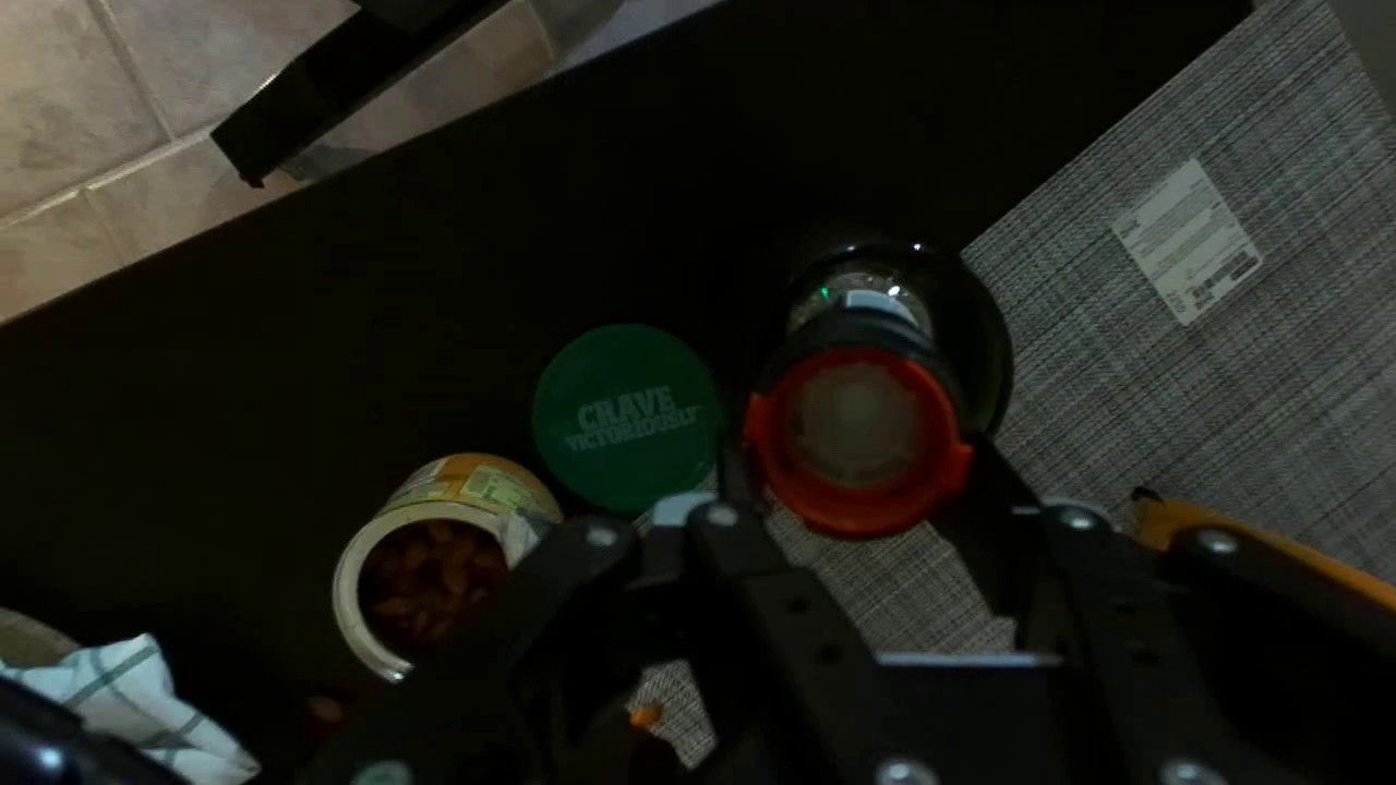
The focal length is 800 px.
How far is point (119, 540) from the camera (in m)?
0.38
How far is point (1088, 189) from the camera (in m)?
0.36
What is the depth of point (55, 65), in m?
1.00
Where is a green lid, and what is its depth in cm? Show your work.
Pixel: (627, 419)
Opposite edges: (540, 455), (712, 379)
Span in the image = sqrt((712 - 540)^2 + (455 - 379)^2) = 188 px
Physical span: about 8.9 cm
Distance from the camera = focal length * physical span / span in the image = 800 * 8.9 / 188 = 37.9 cm
